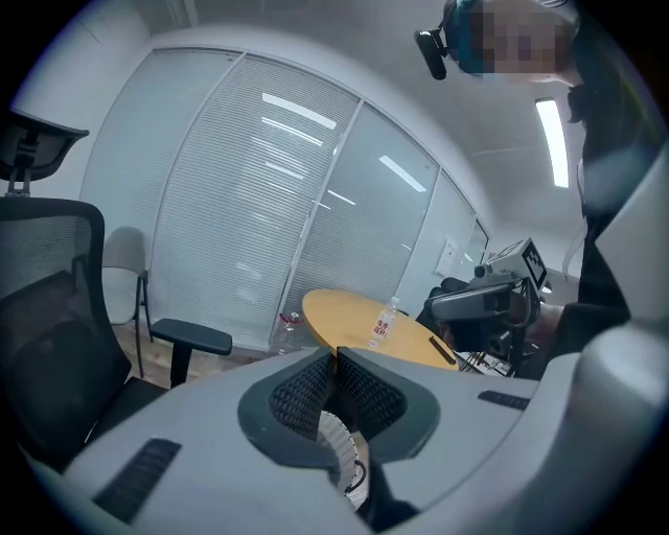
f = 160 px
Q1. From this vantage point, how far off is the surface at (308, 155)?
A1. I'd say 101.3 centimetres.

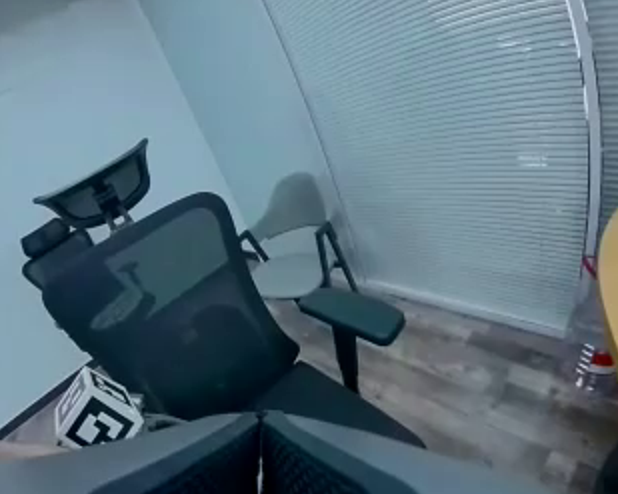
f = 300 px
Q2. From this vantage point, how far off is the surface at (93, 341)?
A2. I'd say 60.2 centimetres.

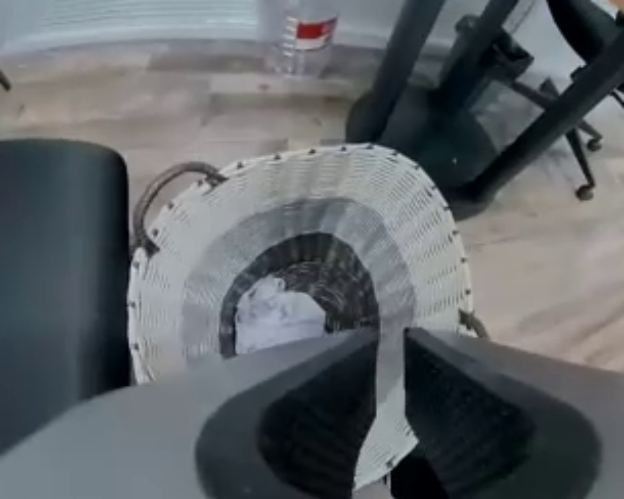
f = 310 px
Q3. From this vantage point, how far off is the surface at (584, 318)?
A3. I'd say 82.4 centimetres.

